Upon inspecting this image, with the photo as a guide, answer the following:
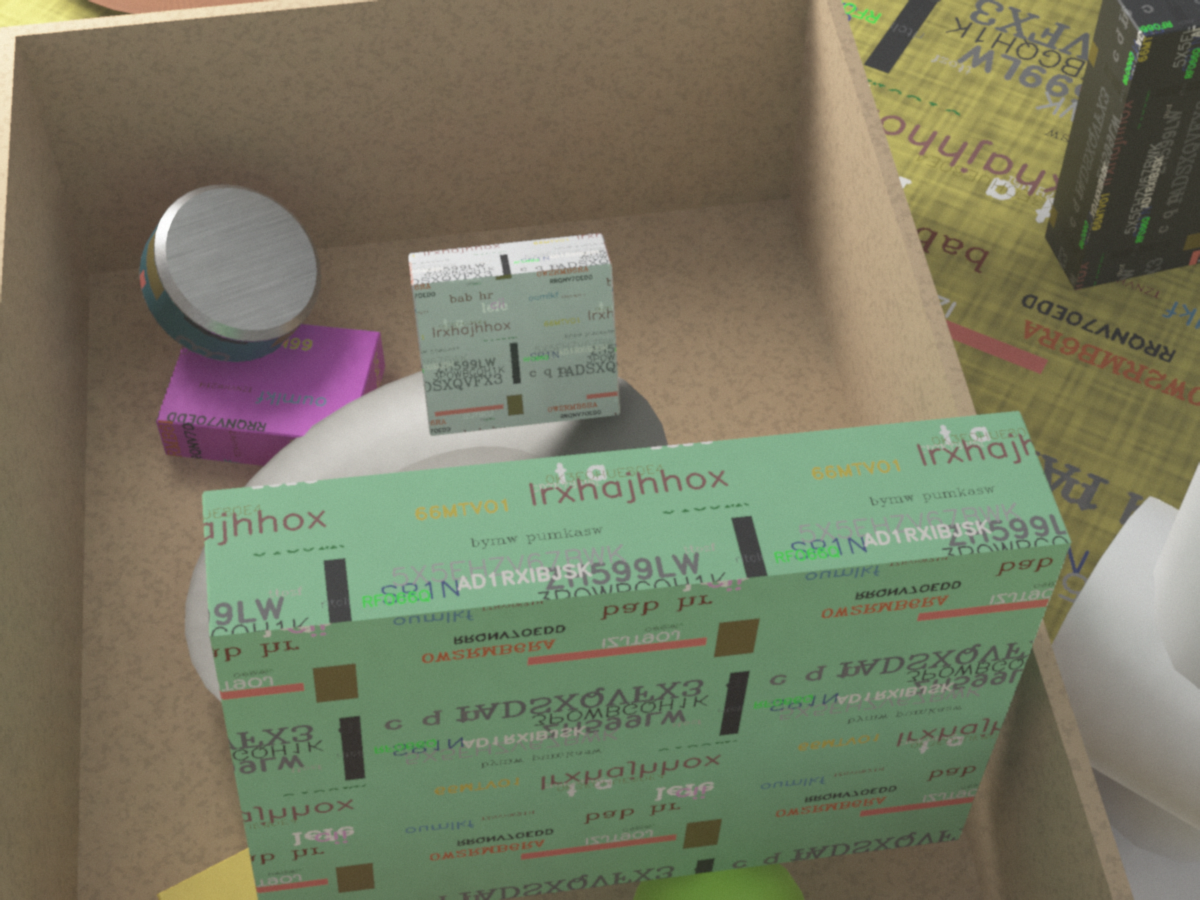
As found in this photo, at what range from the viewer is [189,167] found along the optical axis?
1028 mm

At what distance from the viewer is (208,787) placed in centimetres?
89.1

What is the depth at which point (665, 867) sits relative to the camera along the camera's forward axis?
2.528 ft

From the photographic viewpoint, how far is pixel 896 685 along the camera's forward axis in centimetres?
69.4

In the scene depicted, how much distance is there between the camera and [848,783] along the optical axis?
743mm

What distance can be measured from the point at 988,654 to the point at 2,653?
0.376 metres

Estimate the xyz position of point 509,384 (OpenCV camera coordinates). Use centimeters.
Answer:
(-4.0, -2.9, 88.3)

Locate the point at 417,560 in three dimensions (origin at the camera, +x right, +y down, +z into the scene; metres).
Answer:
(-0.057, 0.035, 0.627)

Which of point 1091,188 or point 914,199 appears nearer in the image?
point 1091,188

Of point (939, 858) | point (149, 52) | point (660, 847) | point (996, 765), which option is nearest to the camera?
point (660, 847)

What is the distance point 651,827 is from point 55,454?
35.5 centimetres

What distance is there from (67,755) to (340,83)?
1.169 ft

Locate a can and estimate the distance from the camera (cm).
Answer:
[230, 273], 97.3 cm

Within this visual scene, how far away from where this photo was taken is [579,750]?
69.2 centimetres

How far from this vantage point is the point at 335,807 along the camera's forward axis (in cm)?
69.5

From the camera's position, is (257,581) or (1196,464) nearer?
(257,581)

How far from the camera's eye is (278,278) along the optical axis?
3.229ft

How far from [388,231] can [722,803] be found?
457 mm
